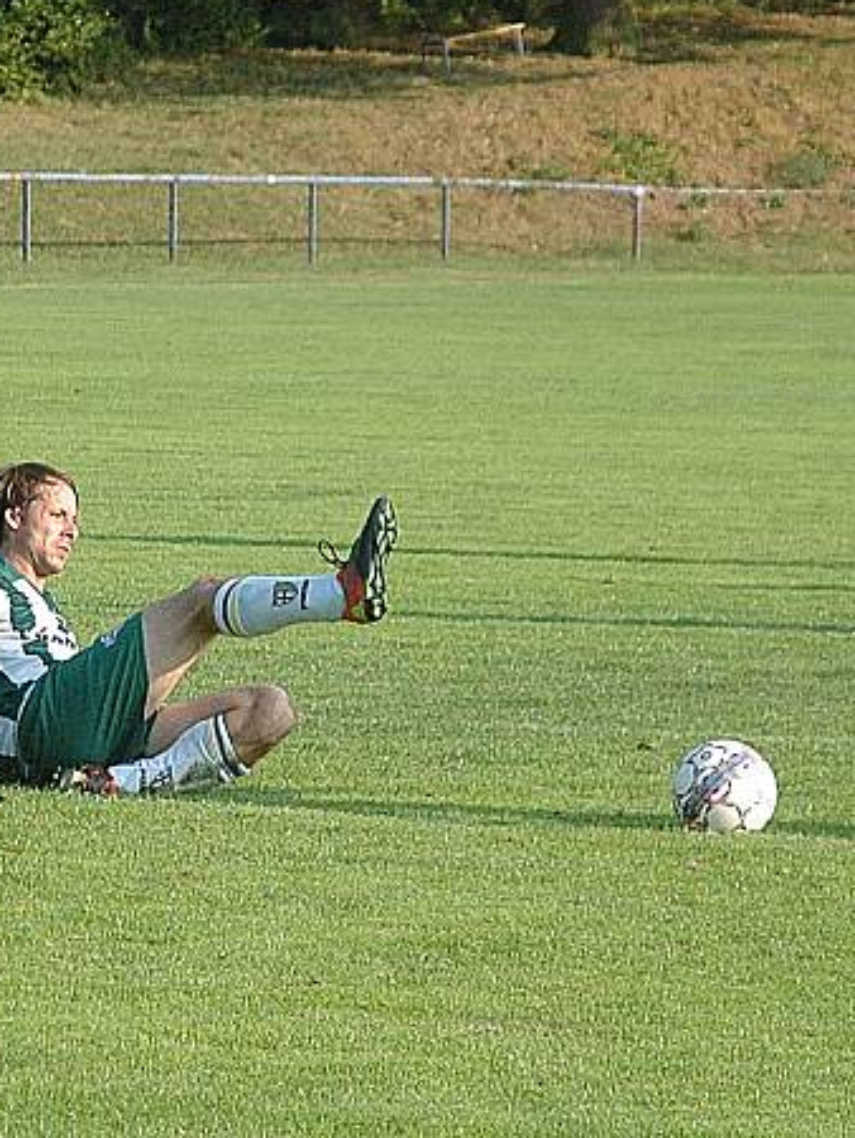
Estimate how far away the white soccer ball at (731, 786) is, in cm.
1645.3
